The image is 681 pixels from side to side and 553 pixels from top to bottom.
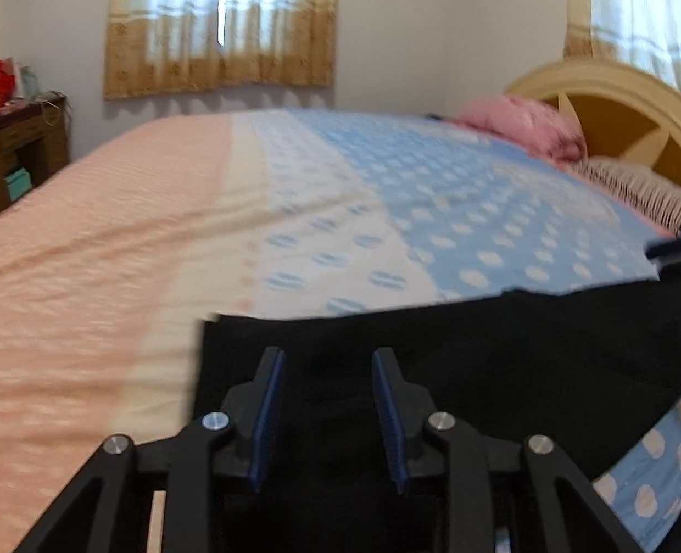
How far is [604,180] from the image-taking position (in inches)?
33.40

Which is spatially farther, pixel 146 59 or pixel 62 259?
pixel 146 59

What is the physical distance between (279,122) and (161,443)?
1052 millimetres

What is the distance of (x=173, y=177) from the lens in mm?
466

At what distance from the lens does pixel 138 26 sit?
1.367m

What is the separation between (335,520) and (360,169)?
541 mm

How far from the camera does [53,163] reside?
56.93 inches

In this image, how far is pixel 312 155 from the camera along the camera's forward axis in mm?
626

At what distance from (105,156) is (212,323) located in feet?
2.336

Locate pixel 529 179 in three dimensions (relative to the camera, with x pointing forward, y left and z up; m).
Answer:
(0.691, -0.456, 0.231)

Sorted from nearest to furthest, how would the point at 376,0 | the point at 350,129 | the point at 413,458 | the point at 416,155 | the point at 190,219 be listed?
the point at 413,458 → the point at 190,219 → the point at 416,155 → the point at 350,129 → the point at 376,0

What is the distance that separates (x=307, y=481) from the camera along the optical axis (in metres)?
0.118

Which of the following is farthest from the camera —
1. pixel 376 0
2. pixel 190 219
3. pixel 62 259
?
pixel 376 0

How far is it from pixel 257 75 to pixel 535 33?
169.5 centimetres

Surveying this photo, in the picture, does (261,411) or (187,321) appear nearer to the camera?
(261,411)

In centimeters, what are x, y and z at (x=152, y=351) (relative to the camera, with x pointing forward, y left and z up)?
(17.5, 11.2, -4.5)

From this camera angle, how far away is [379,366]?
10.6 cm

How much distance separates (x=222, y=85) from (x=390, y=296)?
211.5cm

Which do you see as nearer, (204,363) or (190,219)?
(204,363)

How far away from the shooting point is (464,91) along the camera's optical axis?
2.002m

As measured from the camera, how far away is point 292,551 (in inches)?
3.74

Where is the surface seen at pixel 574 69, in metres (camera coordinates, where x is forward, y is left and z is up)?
(1.091, -1.151, 0.990)

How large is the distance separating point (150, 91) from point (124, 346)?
218.6 centimetres
